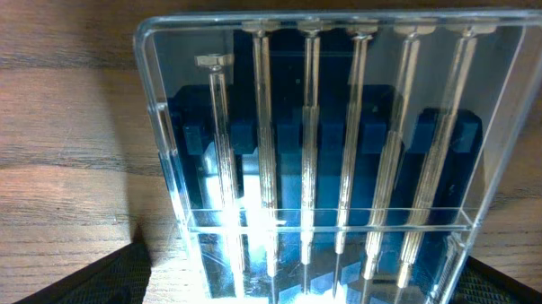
fingertips to the screwdriver at pixel x=388, y=166: 1.0 inches to the right; 1.6 inches up; 0.3 inches back.
